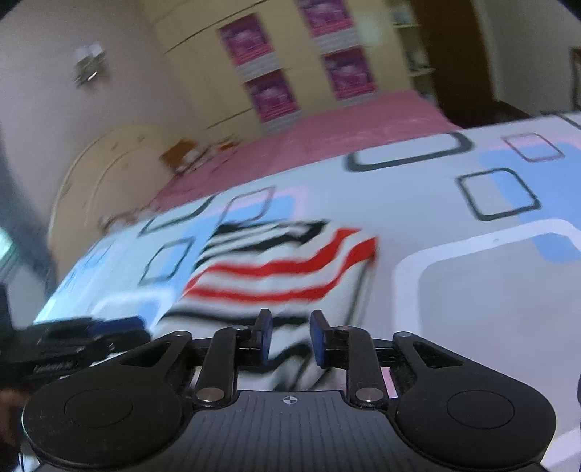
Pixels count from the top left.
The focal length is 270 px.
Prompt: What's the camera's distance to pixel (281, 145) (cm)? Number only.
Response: 160.9

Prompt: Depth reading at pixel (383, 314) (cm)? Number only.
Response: 24.7

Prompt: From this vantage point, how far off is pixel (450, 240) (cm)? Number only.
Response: 27.7

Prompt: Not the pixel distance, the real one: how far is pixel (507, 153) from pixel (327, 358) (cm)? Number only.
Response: 50.0

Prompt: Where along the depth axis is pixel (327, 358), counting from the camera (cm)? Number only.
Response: 8.9

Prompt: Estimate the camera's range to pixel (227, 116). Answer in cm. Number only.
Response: 231.1

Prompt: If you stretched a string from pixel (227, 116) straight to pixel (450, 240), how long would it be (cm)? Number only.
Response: 253.2

